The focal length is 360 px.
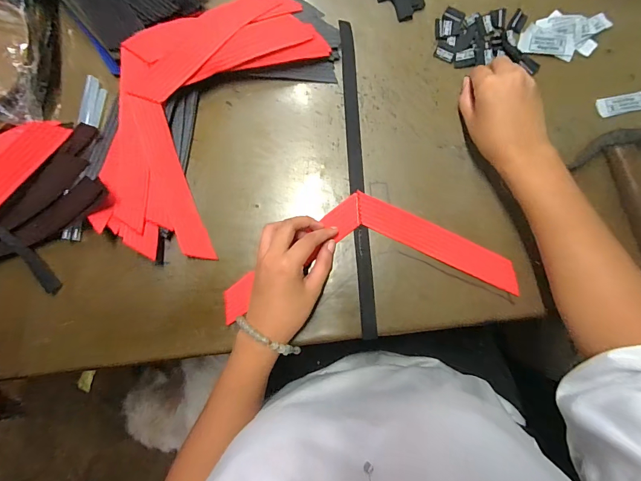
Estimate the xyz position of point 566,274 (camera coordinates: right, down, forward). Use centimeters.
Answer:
(22.3, 3.1, 32.5)

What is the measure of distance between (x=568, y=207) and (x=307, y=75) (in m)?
0.307

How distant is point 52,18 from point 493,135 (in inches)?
20.71

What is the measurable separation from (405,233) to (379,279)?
5.9 centimetres

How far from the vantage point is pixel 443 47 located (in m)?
0.422

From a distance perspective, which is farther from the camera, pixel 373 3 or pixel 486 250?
pixel 373 3

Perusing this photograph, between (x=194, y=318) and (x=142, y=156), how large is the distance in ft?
0.606

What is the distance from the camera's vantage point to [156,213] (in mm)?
390

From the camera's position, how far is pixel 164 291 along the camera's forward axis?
39.9cm

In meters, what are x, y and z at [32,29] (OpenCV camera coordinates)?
(-0.307, -0.225, 0.382)

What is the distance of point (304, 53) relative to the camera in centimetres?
40.9

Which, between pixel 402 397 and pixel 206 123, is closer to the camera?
pixel 402 397

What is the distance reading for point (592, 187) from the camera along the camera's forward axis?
0.408 meters

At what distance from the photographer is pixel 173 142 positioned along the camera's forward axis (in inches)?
15.96

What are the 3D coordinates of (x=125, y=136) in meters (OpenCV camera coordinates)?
(-0.211, -0.112, 0.387)

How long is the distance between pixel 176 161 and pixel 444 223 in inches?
12.25

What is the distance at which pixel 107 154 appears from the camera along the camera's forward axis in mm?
389

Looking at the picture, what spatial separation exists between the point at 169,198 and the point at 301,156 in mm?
154

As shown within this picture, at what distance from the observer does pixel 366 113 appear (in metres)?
0.418

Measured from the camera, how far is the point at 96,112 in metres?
0.420
